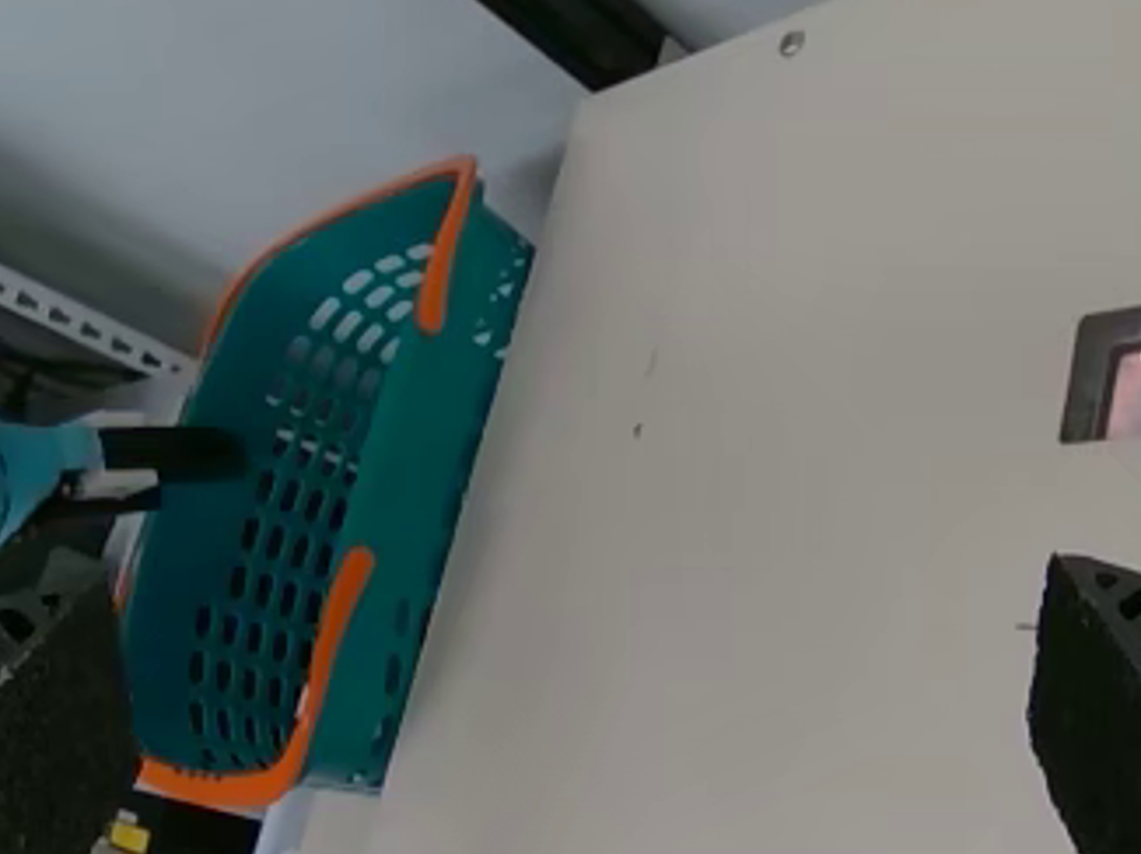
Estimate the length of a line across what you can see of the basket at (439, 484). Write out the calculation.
Real size ≈ 39.3 cm
Edges: (220, 806), (396, 186)
Apparent size = √((396 − 220)² + (806 − 186)²) = 644 px
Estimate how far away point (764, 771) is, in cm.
54.3
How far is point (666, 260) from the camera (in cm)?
69.5
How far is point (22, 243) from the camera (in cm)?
140.1
